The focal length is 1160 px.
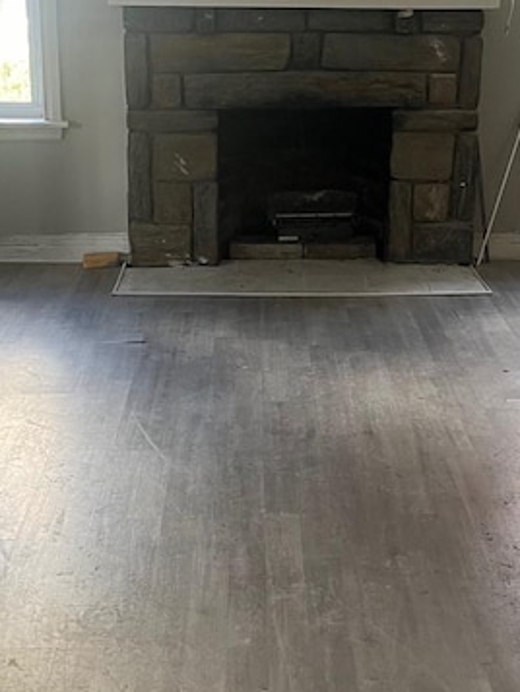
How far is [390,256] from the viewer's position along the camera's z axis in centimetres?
622

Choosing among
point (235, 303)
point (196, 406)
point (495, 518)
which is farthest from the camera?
point (235, 303)

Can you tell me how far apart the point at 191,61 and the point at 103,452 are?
2.65 meters

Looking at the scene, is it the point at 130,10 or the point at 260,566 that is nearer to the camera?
the point at 260,566

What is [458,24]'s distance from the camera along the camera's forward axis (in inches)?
232

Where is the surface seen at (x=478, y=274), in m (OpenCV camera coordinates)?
(1.16, -0.38, 6.11)

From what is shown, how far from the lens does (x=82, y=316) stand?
5.42 meters

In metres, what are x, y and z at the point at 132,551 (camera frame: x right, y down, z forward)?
(-0.35, 0.57, 3.30)

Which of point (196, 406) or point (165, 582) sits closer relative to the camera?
point (165, 582)

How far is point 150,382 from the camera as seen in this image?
4576 millimetres

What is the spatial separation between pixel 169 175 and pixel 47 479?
264cm

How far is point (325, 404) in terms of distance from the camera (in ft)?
14.4

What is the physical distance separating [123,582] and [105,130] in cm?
357

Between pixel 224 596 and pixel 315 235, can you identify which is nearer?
pixel 224 596

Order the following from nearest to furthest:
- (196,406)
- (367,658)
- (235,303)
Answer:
(367,658) → (196,406) → (235,303)

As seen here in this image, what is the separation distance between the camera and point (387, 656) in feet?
9.23

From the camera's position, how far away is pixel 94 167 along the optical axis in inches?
246

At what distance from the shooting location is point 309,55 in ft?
19.3

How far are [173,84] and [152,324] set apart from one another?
1383 millimetres

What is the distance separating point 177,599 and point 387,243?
3.52 m

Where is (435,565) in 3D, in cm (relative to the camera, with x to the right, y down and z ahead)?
(48, 60, 323)

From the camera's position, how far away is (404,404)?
4.37 m

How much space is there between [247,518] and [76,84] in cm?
339
